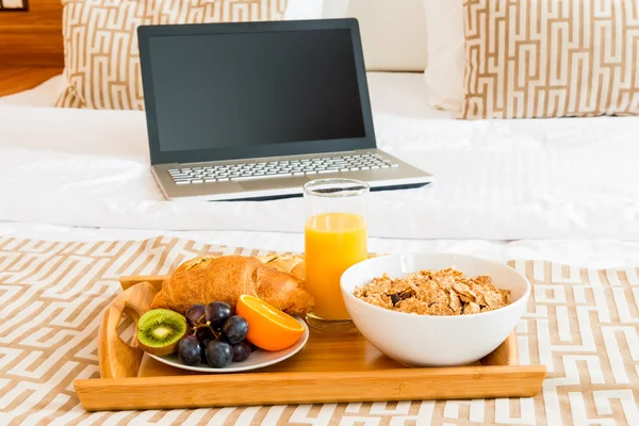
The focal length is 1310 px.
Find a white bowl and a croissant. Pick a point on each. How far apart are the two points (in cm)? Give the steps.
White bowl: at (432, 328), depth ≈ 116.3 cm
Croissant: at (232, 285), depth ≈ 126.4 cm
Difference in the image plane ≈ 18.7 cm
Depth difference = 126.4 - 116.3 = 10.1 cm
Total distance = √(difference in the image plane² + depth difference²) = √(18.7² + 10.1²) = 21.3 cm
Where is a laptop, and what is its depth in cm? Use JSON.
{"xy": [261, 109], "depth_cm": 208.5}
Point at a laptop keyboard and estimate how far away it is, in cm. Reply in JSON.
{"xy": [279, 168], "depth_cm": 191.0}
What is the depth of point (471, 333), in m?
1.17
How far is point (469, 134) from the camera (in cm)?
214.7
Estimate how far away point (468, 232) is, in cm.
162.7
